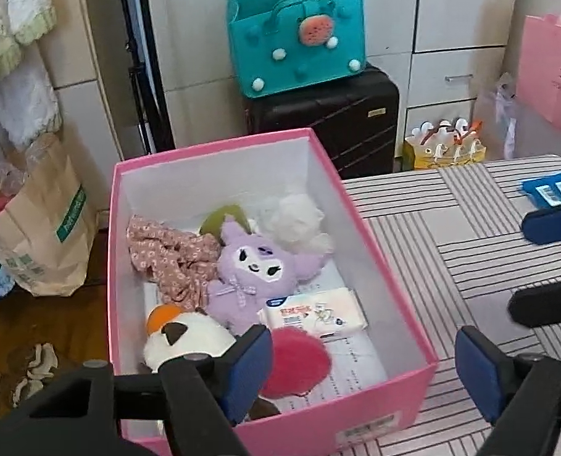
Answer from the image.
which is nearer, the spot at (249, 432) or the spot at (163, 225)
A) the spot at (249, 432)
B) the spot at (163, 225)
A

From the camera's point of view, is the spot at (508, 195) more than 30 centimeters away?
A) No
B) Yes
B

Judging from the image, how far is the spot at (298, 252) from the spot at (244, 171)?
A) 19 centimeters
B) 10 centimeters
B

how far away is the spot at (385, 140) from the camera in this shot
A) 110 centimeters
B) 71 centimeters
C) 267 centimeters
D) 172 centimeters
A

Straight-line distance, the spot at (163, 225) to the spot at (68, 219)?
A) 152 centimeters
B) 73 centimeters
B

